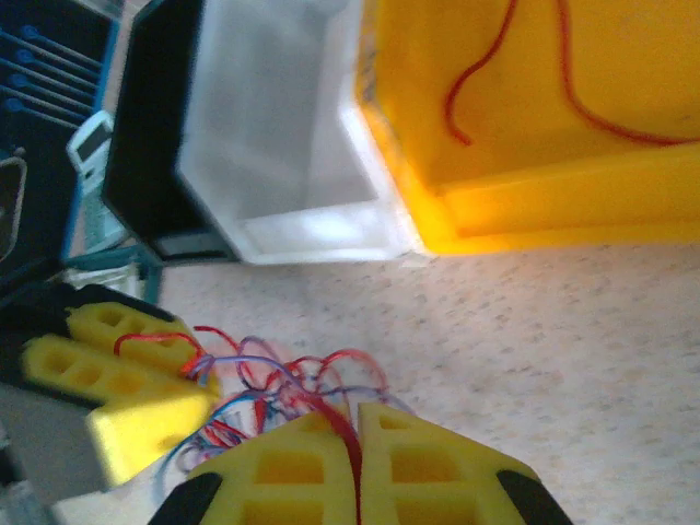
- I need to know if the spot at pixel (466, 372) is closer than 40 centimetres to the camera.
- Yes
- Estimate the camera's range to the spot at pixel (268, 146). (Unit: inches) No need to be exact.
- 10 inches
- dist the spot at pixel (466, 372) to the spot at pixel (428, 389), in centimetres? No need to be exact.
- 2 centimetres
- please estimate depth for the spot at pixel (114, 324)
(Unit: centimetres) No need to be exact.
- 17 centimetres
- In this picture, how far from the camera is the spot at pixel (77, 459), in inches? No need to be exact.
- 6 inches
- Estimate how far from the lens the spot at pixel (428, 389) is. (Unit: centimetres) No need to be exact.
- 19 centimetres
